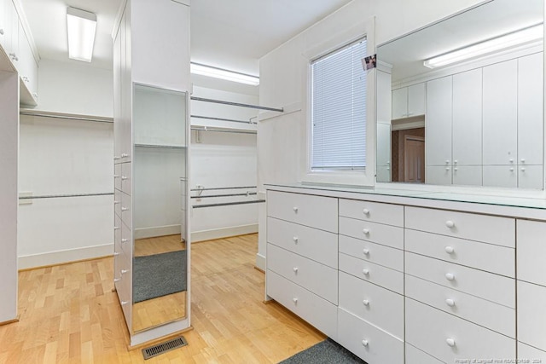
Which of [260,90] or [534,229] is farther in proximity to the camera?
[260,90]

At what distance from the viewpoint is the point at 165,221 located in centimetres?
214

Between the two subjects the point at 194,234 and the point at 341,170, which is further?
the point at 194,234

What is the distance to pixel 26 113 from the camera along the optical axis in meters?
3.48

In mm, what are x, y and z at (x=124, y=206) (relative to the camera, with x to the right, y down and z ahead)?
(-1211, 201, 2262)

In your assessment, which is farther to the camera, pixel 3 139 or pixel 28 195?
pixel 28 195

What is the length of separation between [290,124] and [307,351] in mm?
2174

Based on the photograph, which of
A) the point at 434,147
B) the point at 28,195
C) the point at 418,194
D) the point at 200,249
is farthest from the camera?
the point at 200,249

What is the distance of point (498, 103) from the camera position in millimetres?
1579

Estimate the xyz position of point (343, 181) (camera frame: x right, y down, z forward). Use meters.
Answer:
(0.63, -0.01, 2.51)

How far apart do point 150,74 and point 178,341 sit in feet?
6.39

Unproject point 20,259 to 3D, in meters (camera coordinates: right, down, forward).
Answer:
(-3.18, 0.98, 3.51)

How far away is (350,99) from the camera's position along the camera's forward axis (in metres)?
2.47

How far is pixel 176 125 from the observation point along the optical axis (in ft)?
7.02

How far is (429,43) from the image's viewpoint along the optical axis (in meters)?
1.89

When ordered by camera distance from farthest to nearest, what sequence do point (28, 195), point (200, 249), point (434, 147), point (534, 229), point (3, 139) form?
point (200, 249), point (28, 195), point (3, 139), point (434, 147), point (534, 229)

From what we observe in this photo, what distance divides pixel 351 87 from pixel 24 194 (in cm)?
414

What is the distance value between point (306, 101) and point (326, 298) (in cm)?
188

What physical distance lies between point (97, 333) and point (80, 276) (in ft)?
4.97

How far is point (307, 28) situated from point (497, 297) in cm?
268

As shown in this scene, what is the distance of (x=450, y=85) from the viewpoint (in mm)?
1790

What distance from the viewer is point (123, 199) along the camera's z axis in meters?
2.31

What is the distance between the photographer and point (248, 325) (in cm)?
227
